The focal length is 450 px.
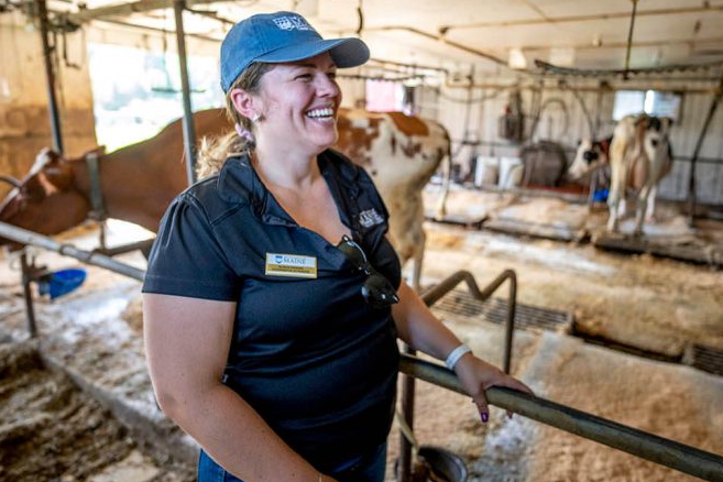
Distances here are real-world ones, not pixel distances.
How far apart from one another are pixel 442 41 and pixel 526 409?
7.88 m

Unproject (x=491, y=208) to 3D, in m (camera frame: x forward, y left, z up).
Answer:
(9.01, -2.71, 0.70)

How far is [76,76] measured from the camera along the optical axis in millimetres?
7809

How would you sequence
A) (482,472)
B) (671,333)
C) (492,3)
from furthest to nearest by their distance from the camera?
(492,3) → (671,333) → (482,472)

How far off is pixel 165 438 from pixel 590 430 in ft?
7.95

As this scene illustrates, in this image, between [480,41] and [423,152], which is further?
[480,41]

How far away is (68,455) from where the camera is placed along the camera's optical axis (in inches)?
110

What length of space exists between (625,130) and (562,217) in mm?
1952

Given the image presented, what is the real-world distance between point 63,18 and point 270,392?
180 inches

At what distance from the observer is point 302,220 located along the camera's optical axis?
1.21m

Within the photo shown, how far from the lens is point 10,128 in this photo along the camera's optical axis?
284 inches

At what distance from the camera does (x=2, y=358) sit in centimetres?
349

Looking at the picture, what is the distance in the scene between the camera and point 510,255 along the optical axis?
639 centimetres

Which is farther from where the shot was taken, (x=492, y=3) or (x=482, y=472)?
(x=492, y=3)

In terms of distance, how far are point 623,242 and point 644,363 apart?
12.1 ft

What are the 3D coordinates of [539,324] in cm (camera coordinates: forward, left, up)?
(432, -176, -79)

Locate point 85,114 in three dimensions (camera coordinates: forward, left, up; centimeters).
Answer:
(803, 467, 220)

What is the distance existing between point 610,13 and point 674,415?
483 centimetres

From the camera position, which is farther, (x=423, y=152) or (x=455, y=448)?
(x=423, y=152)

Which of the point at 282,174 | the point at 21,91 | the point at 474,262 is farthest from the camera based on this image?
the point at 21,91

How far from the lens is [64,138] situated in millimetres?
7905

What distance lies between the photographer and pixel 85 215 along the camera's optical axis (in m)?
3.77

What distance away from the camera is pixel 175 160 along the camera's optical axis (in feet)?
11.8
